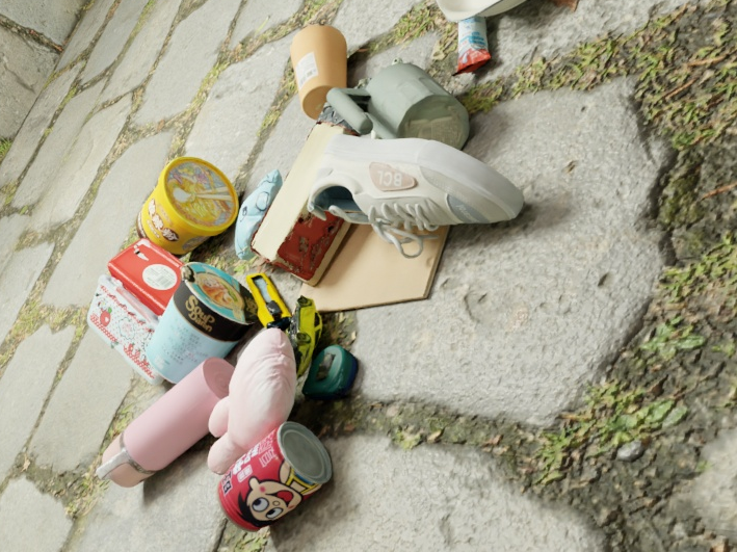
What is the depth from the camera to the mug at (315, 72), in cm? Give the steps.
Opposite edges: (307, 26), (316, 119)
Real size across the line of sight: about 12.3 cm
Apparent size = sqrt((316 - 307)^2 + (119 - 26)^2) = 93 px
Focal length: about 950 px
Depth = focal length * real size / apparent size = 950 * 12.3 / 93 = 125.6 cm
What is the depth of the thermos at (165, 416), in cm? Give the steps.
Opposite edges: (101, 479), (233, 366)
Real size across the line of sight: about 19.6 cm
Apparent size = sqrt((233 - 101)^2 + (479 - 366)^2) = 174 px
Depth = focal length * real size / apparent size = 950 * 19.6 / 174 = 107.0 cm
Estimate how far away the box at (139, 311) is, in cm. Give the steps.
Opposite edges: (152, 242), (130, 366)
Real size across the line of sight: about 16.6 cm
Apparent size = sqrt((152 - 130)^2 + (366 - 242)^2) = 126 px
Depth = focal length * real size / apparent size = 950 * 16.6 / 126 = 125.2 cm
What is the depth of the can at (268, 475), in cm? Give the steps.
Opposite edges: (226, 516), (321, 441)
Real size across the line of sight: about 11.1 cm
Apparent size = sqrt((321 - 226)^2 + (516 - 441)^2) = 121 px
Depth = focal length * real size / apparent size = 950 * 11.1 / 121 = 87.1 cm
